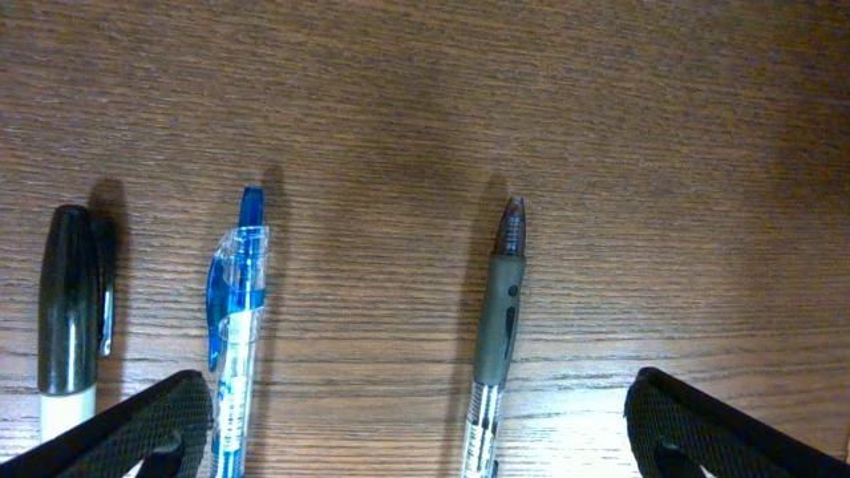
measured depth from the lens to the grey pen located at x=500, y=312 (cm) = 12.6
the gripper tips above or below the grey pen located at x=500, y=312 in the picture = below
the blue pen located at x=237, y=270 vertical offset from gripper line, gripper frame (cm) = up 1.3
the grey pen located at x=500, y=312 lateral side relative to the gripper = right
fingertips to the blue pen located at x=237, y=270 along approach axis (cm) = 3.0
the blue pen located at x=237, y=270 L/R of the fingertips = left
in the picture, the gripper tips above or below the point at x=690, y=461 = above
